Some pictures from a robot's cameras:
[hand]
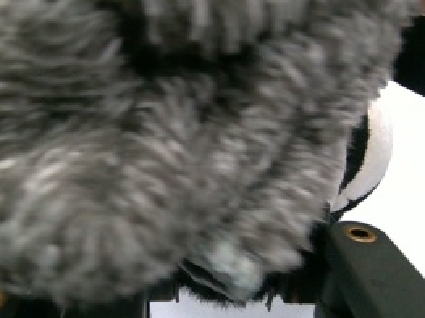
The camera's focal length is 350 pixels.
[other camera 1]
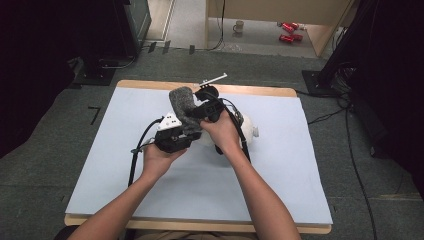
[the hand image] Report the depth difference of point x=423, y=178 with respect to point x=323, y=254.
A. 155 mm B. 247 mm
B. 247 mm
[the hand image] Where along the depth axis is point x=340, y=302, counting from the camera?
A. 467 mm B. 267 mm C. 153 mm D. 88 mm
D. 88 mm
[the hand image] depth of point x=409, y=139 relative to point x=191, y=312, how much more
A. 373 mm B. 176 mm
B. 176 mm
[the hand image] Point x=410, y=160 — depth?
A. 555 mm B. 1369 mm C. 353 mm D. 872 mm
C. 353 mm
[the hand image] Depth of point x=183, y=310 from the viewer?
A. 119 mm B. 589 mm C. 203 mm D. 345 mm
C. 203 mm
